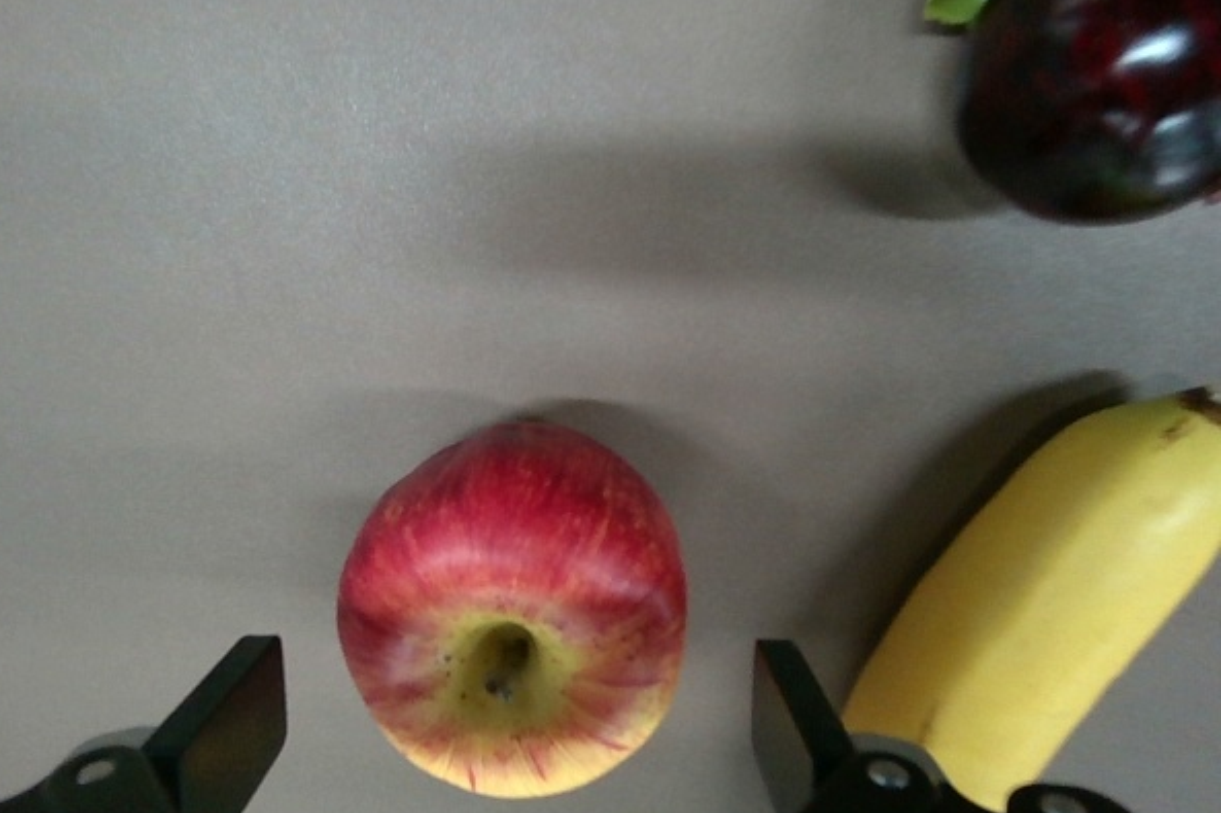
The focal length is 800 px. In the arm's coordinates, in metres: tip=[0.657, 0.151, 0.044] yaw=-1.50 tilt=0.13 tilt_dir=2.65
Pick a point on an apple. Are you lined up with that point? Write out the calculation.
Apple: at (513, 632)
Where the gripper would land: (518, 685)
Offset right in the picture ≈ 0.000 m
Offset up in the picture ≈ 0.014 m
Picture right, in the arm's axes = (cos(yaw), sin(yaw)) = (cos(-1.50), sin(-1.50)) = (0.071, -0.997)
Picture up, in the arm's axes = (-sin(yaw), cos(yaw)) = (0.997, 0.071)
Move = offset right × picture right + offset up × picture up = 0.000 × (0.071, -0.997) + 0.014 × (0.997, 0.071) = (0.014, 0.001) m
Target = tip + move = (0.657, 0.151) + (0.014, 0.001) = (0.671, 0.152) m
Length of the move = √(0.014² + 0.001²) = 0.014 m
Lined up (within 0.02 m)? 0.014 < 0.02, so yes
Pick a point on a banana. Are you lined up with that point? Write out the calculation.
Banana: at (1057, 604)
Where the gripper would land: (518, 685)
Offset right in the picture ≈ 0.112 m
Offset up in the picture ≈ 0.014 m
Picture right, in the arm's axes = (cos(yaw), sin(yaw)) = (cos(-1.50), sin(-1.50)) = (0.071, -0.997)
Picture up, in the arm's axes = (-sin(yaw), cos(yaw)) = (0.997, 0.071)
Move = offset right × picture right + offset up × picture up = 0.112 × (0.071, -0.997) + 0.014 × (0.997, 0.071) = (0.022, -0.111) m
Target = tip + move = (0.657, 0.151) + (0.022, -0.111) = (0.679, 0.040) m
Length of the move = √(0.022² + (-0.111)²) = 0.113 m
Lined up (within 0.02 m)? 0.113 ≥ 0.02, so no
